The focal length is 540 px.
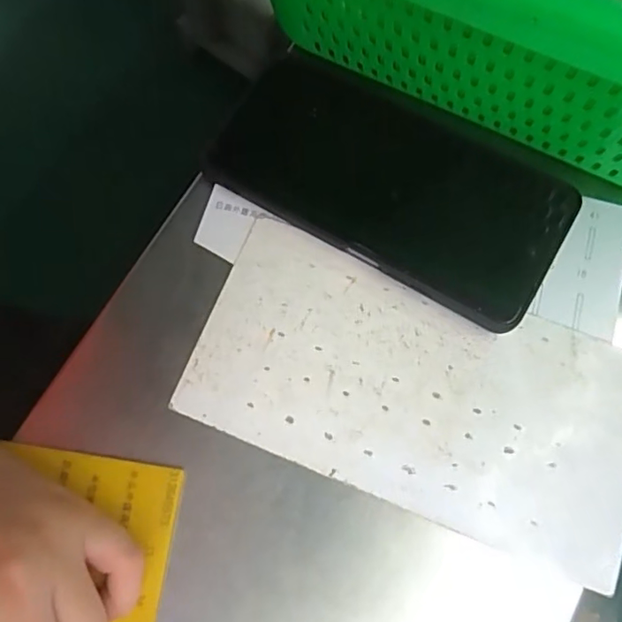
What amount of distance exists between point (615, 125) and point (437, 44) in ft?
0.247

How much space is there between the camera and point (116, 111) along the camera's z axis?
5.524 ft

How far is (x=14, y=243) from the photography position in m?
1.942

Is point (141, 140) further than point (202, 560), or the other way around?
point (141, 140)

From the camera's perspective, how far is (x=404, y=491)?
224 mm

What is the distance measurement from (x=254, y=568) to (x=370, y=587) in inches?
1.87

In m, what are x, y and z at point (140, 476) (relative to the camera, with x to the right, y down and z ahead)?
(-0.071, 0.070, 0.228)

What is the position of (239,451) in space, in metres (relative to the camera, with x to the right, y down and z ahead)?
(-0.030, 0.060, 0.232)

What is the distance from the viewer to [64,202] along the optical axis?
6.202ft

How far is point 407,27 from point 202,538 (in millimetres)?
223

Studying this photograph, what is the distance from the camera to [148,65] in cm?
154.2

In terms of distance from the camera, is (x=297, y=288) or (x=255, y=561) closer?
(x=255, y=561)

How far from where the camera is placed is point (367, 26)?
230 mm

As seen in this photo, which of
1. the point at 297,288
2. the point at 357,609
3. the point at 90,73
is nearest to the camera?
the point at 357,609

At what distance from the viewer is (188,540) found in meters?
0.224

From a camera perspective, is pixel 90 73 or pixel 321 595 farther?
pixel 90 73

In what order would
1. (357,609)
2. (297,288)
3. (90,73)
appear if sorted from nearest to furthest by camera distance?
(357,609) < (297,288) < (90,73)

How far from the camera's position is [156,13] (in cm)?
143.8

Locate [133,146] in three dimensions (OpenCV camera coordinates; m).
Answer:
(-0.575, -0.535, 1.764)

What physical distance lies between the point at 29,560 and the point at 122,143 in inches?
70.11

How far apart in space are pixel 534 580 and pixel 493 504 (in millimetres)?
32

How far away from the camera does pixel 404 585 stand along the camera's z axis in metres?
0.216

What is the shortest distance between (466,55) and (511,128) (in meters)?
0.051
